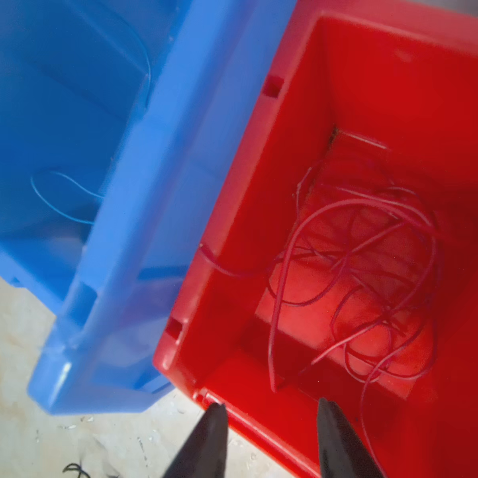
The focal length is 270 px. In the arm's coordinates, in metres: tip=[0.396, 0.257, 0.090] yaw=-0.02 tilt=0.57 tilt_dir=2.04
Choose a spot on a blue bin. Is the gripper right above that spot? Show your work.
Blue bin: at (89, 100)
Spot straight below the gripper: (309, 348)
Gap right in the picture ≈ -0.132 m
Gap up in the picture ≈ 0.142 m
Picture right, in the arm's axes = (cos(yaw), sin(yaw)) = (cos(-0.02), sin(-0.02)) = (1.000, -0.020)
Picture up, in the arm's axes = (-sin(yaw), cos(yaw)) = (0.020, 1.000)
Move = gap right × picture right + gap up × picture up = -0.132 × (1.000, -0.020) + 0.142 × (0.020, 1.000) = (-0.129, 0.145) m
New position = tip + move = (0.396, 0.257) + (-0.129, 0.145) = (0.267, 0.402) m
Length of the move = √((-0.129)² + 0.145²) = 0.194 m
Lined up (within 0.02 m)? 0.194 ≥ 0.02, so no
